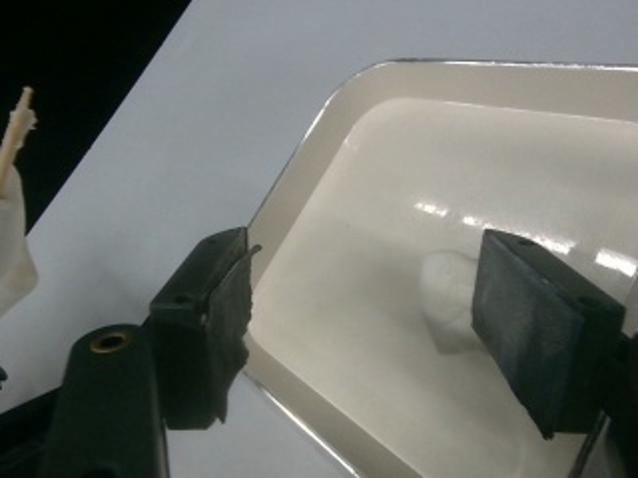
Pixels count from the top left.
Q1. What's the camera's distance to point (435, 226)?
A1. 16.9 cm

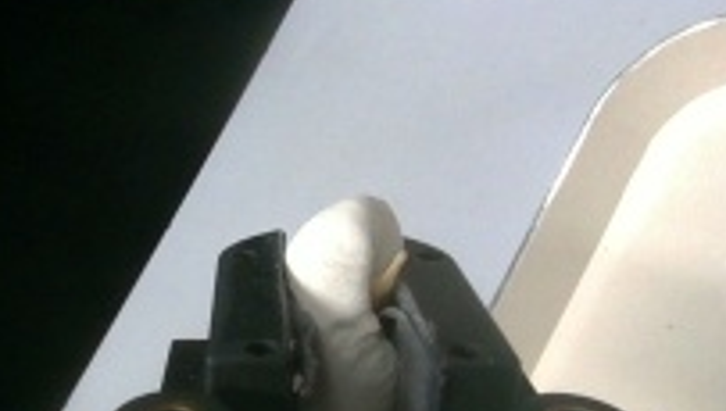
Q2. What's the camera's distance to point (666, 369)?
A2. 19.0 cm

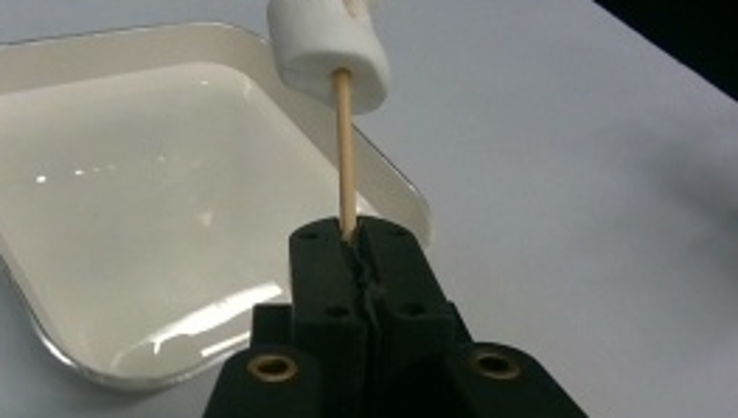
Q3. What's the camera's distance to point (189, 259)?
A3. 20.4 cm

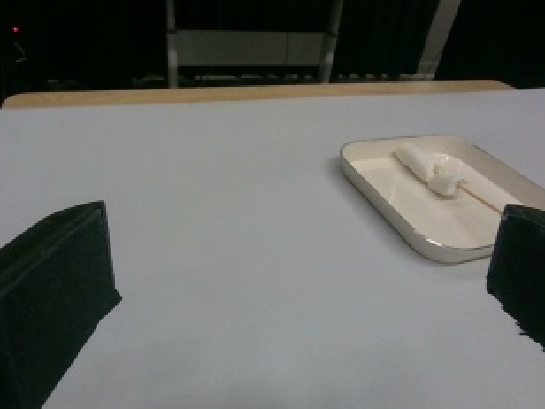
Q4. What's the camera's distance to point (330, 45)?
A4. 180.7 cm

